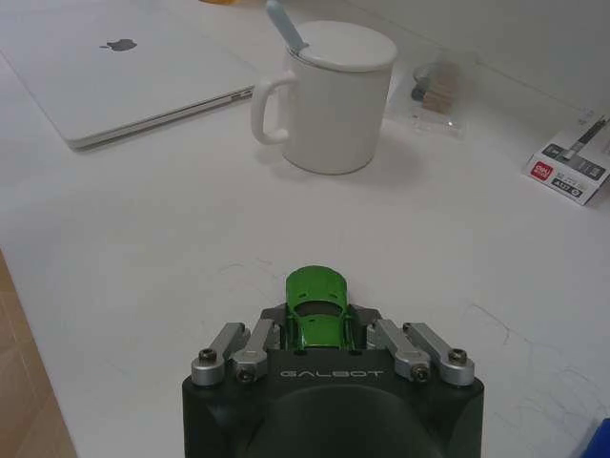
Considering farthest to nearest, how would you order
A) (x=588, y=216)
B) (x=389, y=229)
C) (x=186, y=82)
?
(x=186, y=82), (x=588, y=216), (x=389, y=229)

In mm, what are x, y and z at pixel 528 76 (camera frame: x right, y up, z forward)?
(293, 198, 473)

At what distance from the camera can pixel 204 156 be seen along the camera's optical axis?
32.4 centimetres

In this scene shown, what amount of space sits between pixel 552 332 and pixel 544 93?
14.30 inches

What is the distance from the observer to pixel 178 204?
0.28 meters

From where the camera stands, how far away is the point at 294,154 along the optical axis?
0.32m

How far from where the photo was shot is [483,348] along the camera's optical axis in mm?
225

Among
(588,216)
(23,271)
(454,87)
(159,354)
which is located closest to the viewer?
(159,354)

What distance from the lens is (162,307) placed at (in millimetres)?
225

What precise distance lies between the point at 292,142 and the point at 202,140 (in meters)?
0.09

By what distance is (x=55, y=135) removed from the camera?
326 millimetres

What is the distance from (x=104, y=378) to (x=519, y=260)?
0.28m

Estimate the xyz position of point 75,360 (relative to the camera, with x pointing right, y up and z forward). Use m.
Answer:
(-0.122, -0.070, 0.200)

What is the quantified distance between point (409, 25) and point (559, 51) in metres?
0.22

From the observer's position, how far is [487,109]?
42.6cm

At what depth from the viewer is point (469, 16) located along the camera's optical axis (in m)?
0.50

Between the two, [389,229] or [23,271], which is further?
[389,229]

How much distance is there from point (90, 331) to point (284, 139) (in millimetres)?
195

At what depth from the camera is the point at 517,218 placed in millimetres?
305

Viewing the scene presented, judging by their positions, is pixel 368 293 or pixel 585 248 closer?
pixel 368 293

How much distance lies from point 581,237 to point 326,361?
0.28 meters

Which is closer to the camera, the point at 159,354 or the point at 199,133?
the point at 159,354

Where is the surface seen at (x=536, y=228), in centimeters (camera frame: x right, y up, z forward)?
(19.2, 0.2, 30.0)
